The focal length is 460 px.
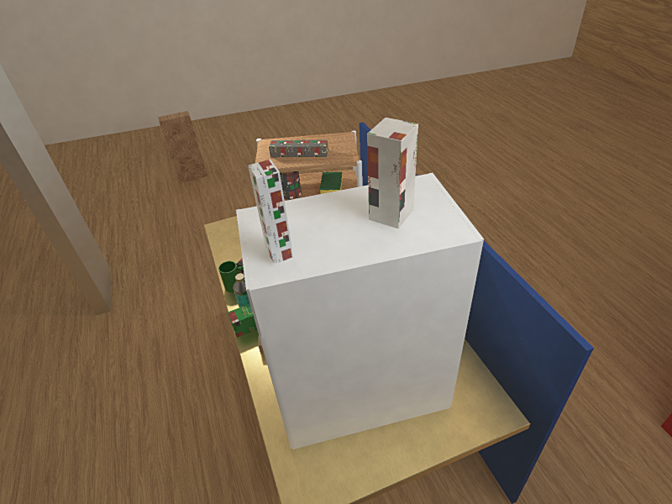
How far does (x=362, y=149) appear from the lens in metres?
2.084

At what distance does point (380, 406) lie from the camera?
120.8 cm

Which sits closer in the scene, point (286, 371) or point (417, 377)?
point (286, 371)

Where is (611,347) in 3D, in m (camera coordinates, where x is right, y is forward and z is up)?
(1.303, 2.156, -0.450)

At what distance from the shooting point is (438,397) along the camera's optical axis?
4.105 ft

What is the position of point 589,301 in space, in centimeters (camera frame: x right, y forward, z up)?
(131.5, 237.1, -26.0)

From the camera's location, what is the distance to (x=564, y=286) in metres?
2.461

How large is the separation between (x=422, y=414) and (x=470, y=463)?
690 mm

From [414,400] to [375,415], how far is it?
0.373 feet

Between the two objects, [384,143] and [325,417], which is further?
[325,417]

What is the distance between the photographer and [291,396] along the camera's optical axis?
107.9cm

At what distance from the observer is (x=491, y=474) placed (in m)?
1.762

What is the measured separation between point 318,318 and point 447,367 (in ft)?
1.398

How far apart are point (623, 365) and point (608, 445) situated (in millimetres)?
429

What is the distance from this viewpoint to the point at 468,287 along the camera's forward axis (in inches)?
38.42

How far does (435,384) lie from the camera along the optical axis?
1201 mm

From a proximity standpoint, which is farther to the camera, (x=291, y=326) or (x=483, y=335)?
(x=483, y=335)
